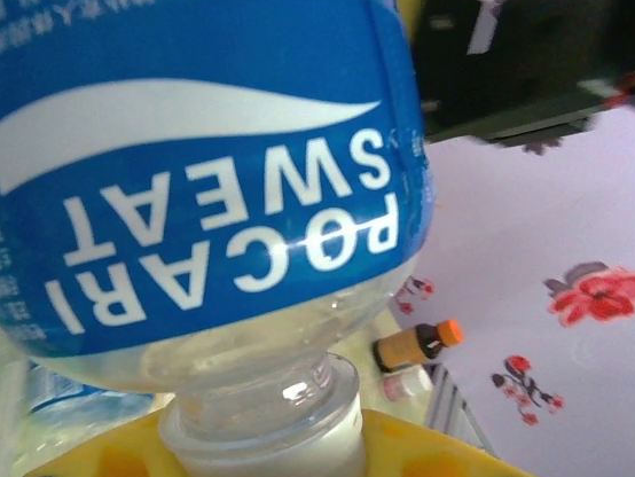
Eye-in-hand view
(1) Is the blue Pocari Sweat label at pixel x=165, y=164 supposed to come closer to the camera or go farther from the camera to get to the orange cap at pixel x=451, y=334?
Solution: Farther
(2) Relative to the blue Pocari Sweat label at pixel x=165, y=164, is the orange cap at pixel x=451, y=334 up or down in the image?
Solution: Down
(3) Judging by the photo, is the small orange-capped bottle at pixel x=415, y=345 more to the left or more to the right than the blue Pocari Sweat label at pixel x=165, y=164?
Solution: Right
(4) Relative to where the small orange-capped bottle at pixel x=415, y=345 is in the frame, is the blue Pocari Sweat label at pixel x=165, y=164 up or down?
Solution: Up
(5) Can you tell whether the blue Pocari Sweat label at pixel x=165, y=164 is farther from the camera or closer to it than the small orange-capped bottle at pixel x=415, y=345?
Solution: Closer
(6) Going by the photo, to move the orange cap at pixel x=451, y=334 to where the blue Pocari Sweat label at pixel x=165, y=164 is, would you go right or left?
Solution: Left
